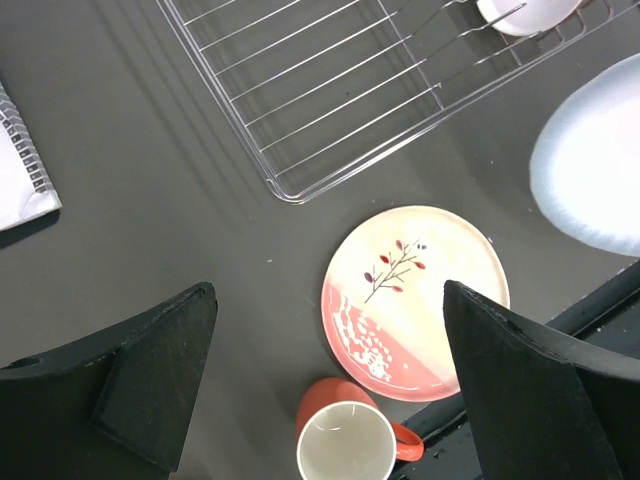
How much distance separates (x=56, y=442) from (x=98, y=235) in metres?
0.382

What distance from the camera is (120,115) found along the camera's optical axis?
1.325 feet

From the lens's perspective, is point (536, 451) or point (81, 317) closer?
point (536, 451)

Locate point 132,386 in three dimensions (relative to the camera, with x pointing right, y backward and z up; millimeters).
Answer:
(-44, -89, -33)

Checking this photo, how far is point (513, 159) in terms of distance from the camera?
1.491 ft

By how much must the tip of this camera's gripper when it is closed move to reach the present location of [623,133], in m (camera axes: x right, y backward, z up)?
(0.225, -0.144, 0.101)

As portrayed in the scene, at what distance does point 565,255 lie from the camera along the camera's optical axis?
0.457m

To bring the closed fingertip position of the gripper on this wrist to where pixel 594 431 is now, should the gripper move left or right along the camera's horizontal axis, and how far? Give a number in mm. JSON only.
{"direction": "right", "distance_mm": 43}

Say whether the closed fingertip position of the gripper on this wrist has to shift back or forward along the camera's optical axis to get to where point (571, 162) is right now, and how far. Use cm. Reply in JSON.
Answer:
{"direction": "forward", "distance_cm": 16.8}

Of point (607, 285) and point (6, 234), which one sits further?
point (607, 285)

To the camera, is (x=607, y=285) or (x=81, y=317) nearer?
(x=81, y=317)

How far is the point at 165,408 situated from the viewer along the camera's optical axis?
10.5 cm

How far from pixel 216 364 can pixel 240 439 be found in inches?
3.24

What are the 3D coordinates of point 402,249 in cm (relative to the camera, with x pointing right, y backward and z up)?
(8.5, -42.8, -0.9)

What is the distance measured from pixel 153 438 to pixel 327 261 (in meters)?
0.329

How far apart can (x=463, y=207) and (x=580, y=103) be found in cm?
17.0

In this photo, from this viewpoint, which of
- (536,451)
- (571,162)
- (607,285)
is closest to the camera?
(536,451)

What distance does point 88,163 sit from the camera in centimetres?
39.8

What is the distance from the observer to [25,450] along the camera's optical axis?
6.2cm

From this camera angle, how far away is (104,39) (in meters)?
0.405

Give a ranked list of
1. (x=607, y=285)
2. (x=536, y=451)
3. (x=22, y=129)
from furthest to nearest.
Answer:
(x=607, y=285) > (x=22, y=129) > (x=536, y=451)

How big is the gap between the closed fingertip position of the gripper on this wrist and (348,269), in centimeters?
27.1

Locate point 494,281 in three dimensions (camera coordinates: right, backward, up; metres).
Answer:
(0.190, -0.437, -0.046)

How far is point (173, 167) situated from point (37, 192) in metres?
0.132

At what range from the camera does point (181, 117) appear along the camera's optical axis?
0.411 metres

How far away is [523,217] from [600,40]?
244 mm

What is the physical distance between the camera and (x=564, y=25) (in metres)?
0.469
